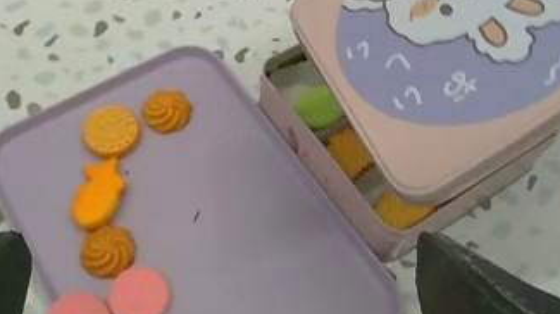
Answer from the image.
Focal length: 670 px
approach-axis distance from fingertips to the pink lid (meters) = 0.195
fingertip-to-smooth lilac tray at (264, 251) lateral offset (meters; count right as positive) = 0.016
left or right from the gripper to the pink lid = right
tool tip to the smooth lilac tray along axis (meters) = 0.197
